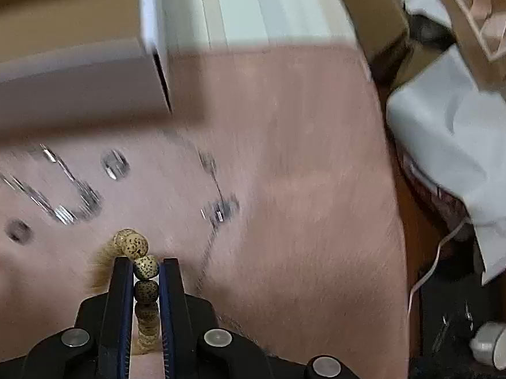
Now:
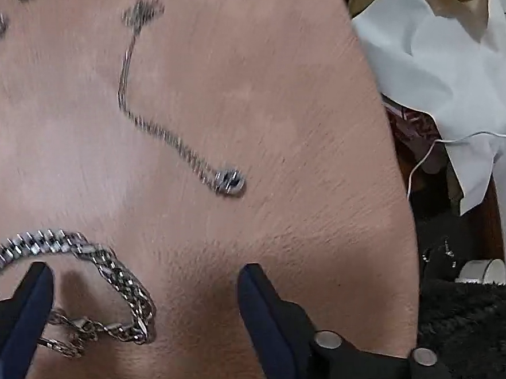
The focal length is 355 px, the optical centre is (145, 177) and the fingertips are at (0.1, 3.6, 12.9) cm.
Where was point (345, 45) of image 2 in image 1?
[385, 232]
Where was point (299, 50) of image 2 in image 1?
[346, 243]
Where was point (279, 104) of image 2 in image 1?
[320, 296]
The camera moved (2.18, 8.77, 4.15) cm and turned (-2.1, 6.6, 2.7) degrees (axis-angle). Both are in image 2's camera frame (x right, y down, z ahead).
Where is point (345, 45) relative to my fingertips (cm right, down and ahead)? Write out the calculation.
Match in image 1: (385, 232)
Lens distortion: too large to triangulate
Depth by eye ≈ 14.7 cm
Right of the camera ≈ 10.0 cm
Down from the camera ≈ -6.6 cm
Offset = (right, down, depth) − fingertips = (10.0, -6.6, 14.7) − (0.1, 3.6, 12.9) = (9.9, -10.2, 1.8) cm
Between the fingers? no
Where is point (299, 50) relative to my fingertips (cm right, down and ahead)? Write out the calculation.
Match in image 1: (346, 243)
Lens distortion: too large to triangulate
Depth by eye ≈ 14.8 cm
Right of the camera ≈ 7.3 cm
Down from the camera ≈ -6.0 cm
Offset = (right, down, depth) − fingertips = (7.3, -6.0, 14.8) − (0.1, 3.6, 12.9) = (7.2, -9.6, 1.9) cm
Between the fingers? no
